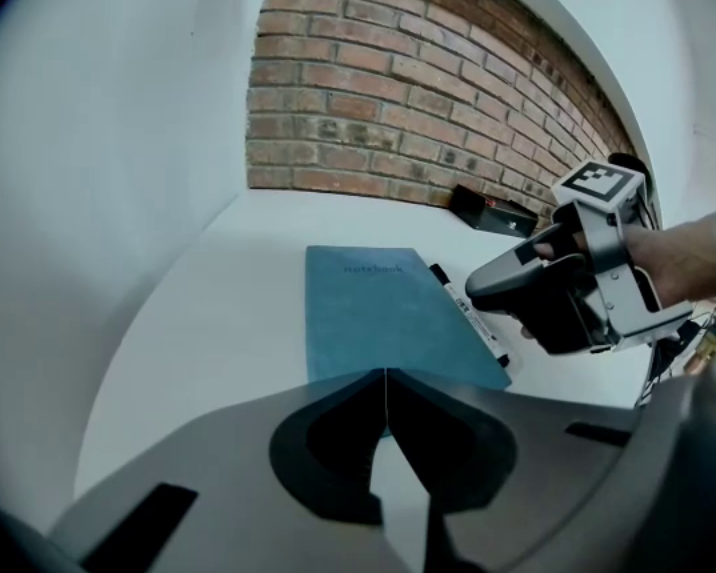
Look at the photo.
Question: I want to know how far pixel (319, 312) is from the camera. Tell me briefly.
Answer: Roughly 6.9 inches from the viewpoint.

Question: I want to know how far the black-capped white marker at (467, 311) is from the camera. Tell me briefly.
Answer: Roughly 7.7 inches from the viewpoint.

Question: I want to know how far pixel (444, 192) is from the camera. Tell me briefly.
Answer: Roughly 20.1 inches from the viewpoint.

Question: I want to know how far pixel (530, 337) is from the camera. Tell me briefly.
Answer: Roughly 6.0 inches from the viewpoint.

